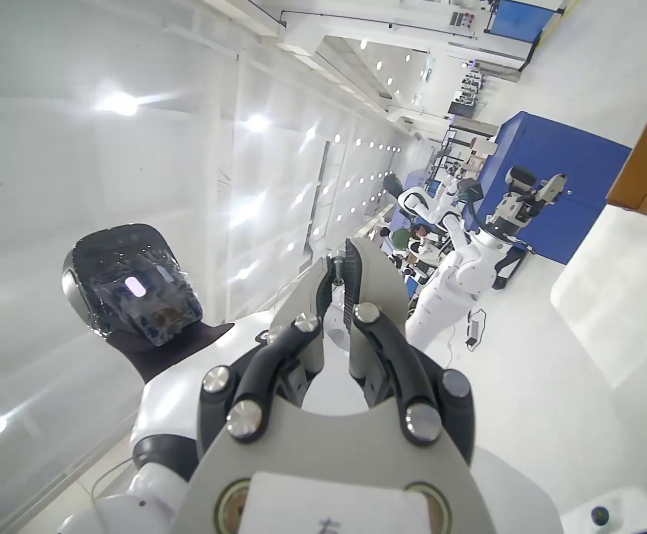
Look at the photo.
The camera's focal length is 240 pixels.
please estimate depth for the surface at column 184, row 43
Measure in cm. 303.1 cm
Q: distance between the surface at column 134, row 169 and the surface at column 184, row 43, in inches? 72.4 in
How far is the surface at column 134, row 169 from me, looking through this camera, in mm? 2985 mm
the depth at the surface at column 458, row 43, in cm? 445.3 cm
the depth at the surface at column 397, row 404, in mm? 63 mm
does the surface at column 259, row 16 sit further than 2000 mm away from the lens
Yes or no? yes
